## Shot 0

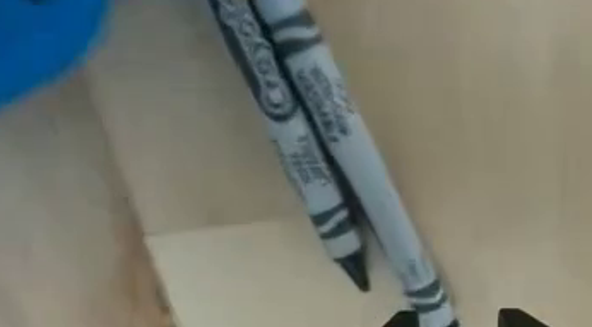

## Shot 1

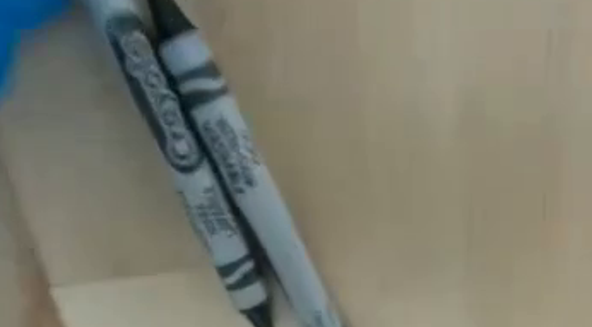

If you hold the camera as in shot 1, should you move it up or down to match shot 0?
down

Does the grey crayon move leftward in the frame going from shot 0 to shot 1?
yes

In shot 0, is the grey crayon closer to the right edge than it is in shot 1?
yes

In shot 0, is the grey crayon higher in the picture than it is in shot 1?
yes

